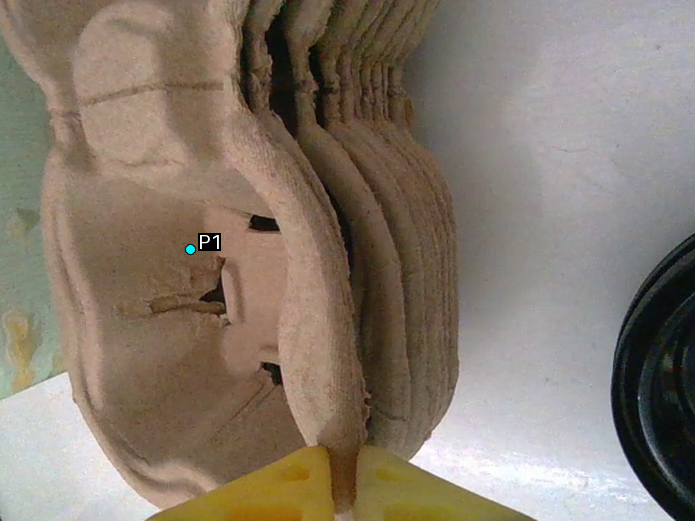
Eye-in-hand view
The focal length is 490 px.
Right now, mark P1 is 90 mm from the gripper tips.
